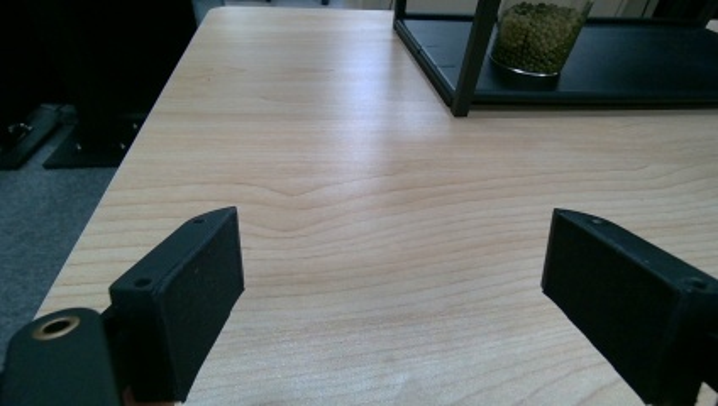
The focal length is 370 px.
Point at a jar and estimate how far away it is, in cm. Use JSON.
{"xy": [539, 24], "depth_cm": 28.1}
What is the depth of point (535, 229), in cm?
18.0
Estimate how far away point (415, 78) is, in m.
0.307
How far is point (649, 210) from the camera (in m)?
0.196
